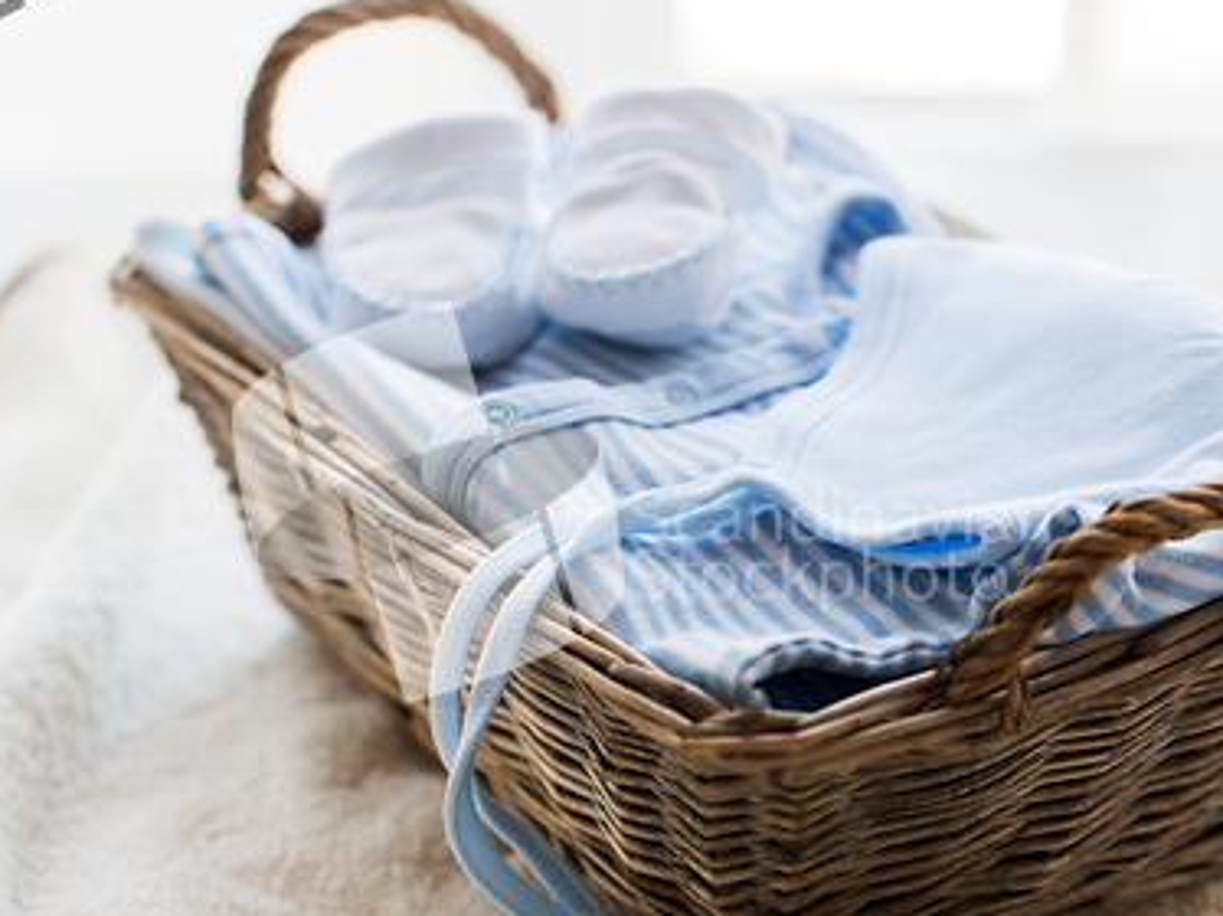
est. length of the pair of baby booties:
134 millimetres
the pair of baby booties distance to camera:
604 millimetres
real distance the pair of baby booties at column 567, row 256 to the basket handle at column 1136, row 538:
233 millimetres
